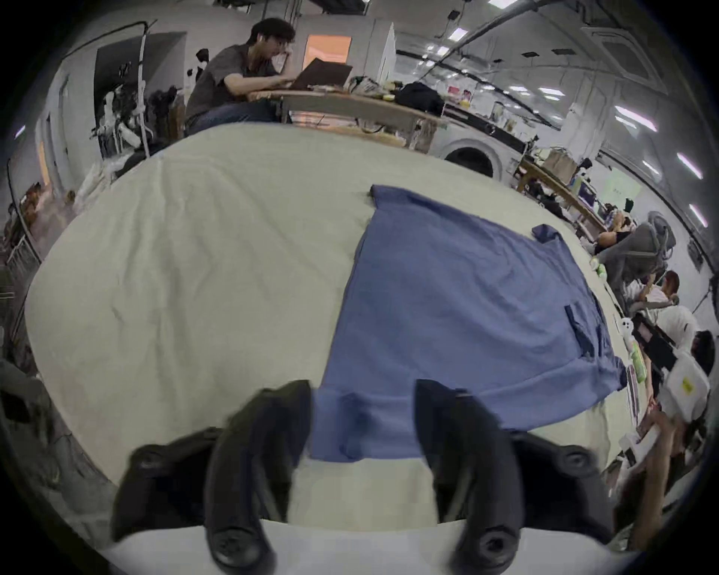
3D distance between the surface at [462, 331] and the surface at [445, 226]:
7.9 inches
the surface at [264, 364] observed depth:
6.3 inches
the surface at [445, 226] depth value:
13.3 inches
